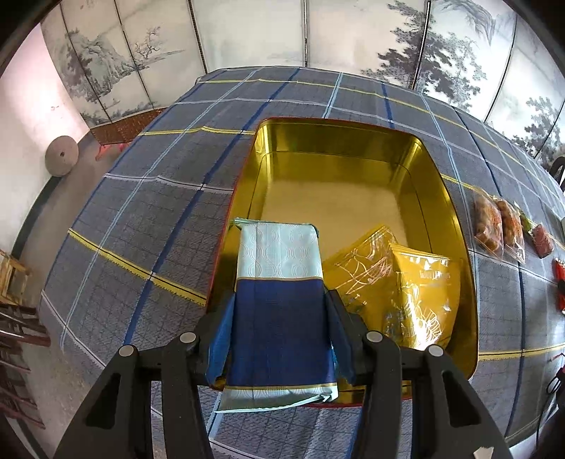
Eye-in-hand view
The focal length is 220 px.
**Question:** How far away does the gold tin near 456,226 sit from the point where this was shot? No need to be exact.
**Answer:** Roughly 13 centimetres.

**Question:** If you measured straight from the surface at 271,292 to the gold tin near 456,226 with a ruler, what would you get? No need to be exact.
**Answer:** Straight line: 15 centimetres.

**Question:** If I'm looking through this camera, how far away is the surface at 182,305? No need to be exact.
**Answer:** Somewhere near 16 centimetres.

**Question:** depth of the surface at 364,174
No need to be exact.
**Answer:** I'd say 22 centimetres.

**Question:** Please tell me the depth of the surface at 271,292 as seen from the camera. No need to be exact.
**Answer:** The depth is 11 centimetres.

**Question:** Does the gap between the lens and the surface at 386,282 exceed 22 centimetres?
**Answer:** no

